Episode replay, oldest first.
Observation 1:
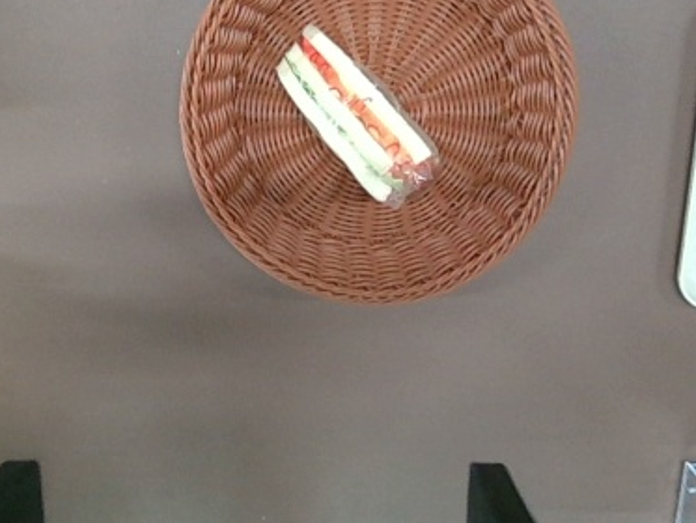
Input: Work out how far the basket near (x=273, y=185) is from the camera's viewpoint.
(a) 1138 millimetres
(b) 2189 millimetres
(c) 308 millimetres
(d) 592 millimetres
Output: (d) 592 millimetres
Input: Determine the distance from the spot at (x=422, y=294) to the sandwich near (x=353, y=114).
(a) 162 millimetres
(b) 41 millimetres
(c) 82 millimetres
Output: (a) 162 millimetres
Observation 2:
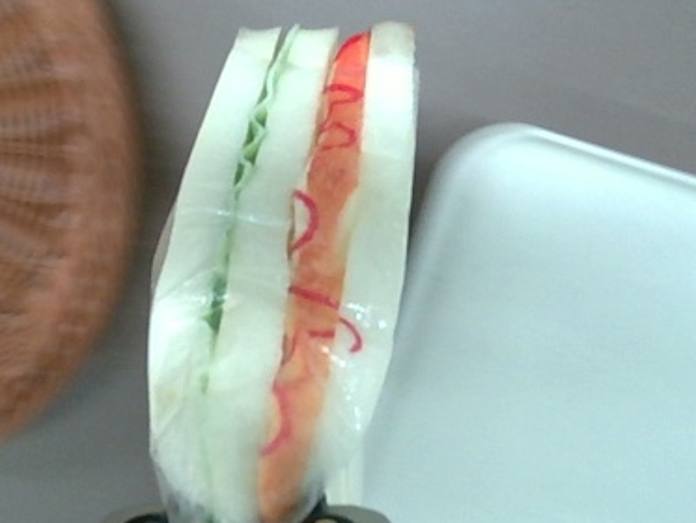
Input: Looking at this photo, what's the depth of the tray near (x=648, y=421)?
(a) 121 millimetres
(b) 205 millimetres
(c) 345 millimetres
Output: (c) 345 millimetres
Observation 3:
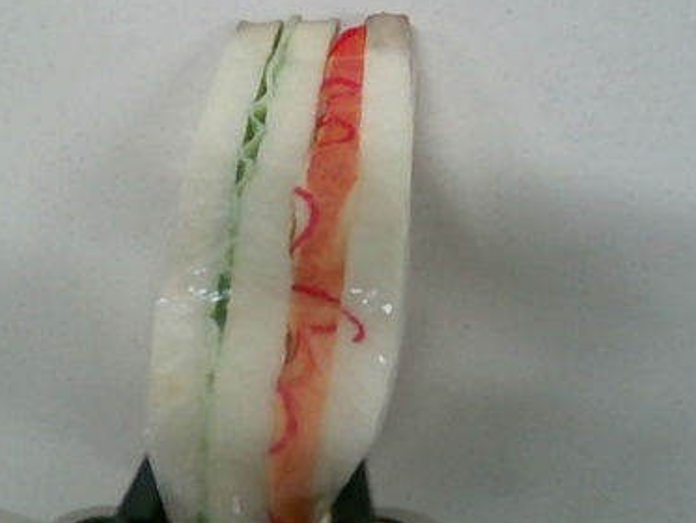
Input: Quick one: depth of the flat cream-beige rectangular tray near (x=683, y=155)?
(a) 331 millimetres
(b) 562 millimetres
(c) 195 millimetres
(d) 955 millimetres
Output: (c) 195 millimetres
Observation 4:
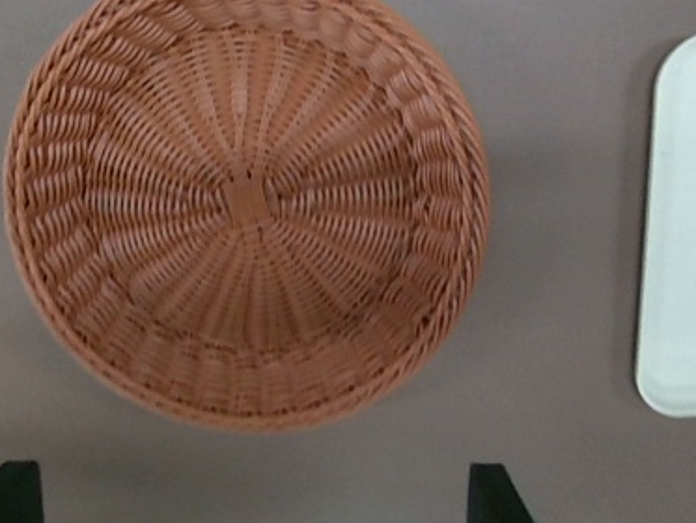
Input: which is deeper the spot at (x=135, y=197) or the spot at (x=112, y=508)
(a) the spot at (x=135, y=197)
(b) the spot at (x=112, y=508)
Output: (b) the spot at (x=112, y=508)
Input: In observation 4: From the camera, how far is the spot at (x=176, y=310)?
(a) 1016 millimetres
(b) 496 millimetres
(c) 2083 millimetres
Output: (b) 496 millimetres
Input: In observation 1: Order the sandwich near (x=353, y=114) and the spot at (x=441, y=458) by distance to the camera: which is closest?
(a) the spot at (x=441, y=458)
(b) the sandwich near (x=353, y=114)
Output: (b) the sandwich near (x=353, y=114)
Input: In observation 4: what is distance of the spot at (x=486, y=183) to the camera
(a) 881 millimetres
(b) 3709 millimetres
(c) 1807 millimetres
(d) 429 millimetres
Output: (d) 429 millimetres
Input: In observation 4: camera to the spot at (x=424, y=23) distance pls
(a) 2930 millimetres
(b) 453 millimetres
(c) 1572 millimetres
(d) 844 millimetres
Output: (b) 453 millimetres
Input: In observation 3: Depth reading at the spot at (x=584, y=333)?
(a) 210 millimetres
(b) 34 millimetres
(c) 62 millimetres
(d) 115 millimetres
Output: (a) 210 millimetres
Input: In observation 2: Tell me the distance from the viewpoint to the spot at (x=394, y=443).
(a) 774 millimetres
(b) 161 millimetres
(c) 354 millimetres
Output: (c) 354 millimetres
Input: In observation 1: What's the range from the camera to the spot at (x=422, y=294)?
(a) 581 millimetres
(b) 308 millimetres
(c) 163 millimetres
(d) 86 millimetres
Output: (a) 581 millimetres
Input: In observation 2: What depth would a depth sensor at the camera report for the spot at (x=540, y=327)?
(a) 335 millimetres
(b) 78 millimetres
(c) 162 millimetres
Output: (a) 335 millimetres
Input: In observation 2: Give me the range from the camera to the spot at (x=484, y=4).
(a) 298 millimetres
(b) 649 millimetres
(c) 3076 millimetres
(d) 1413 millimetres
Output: (a) 298 millimetres
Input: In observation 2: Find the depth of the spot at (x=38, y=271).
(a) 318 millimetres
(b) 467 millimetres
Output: (a) 318 millimetres
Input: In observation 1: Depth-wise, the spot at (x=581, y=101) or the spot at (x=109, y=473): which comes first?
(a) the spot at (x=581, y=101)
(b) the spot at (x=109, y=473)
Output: (a) the spot at (x=581, y=101)
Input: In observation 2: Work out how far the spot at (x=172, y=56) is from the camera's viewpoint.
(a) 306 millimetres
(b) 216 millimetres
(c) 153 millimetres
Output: (a) 306 millimetres
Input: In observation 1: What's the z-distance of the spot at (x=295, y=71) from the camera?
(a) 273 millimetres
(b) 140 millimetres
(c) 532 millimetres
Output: (c) 532 millimetres
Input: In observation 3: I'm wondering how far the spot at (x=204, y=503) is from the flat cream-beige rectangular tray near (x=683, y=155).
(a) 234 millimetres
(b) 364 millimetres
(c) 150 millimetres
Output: (c) 150 millimetres
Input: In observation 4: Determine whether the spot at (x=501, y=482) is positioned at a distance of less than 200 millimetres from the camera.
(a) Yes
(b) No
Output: (a) Yes
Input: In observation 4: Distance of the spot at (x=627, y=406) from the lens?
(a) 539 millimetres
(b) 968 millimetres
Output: (a) 539 millimetres
